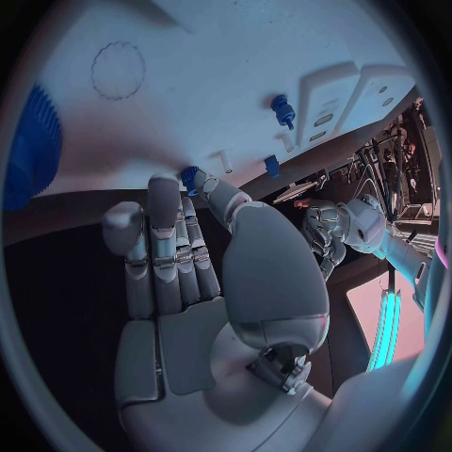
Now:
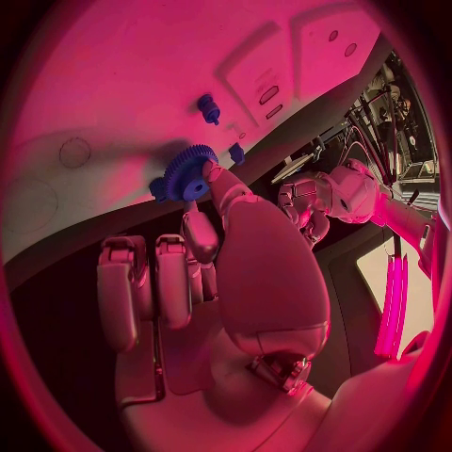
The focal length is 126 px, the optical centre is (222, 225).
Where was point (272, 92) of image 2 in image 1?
[326, 119]
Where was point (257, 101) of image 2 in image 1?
[314, 121]
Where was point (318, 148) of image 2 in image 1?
[322, 177]
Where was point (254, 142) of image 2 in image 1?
[284, 159]
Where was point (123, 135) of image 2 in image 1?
[194, 86]
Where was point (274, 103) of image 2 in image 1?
[322, 128]
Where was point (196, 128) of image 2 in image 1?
[256, 125]
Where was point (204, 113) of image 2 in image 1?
[279, 113]
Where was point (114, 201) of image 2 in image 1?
[136, 176]
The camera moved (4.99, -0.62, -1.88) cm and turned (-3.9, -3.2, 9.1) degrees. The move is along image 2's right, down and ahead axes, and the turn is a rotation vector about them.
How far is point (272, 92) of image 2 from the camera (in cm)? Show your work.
In image 1: (326, 119)
Lens distortion: too large to triangulate
Estimated depth ~ 9.6 cm
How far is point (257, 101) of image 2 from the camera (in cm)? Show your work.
In image 1: (314, 121)
Lens distortion: too large to triangulate
Estimated depth ~ 10.2 cm
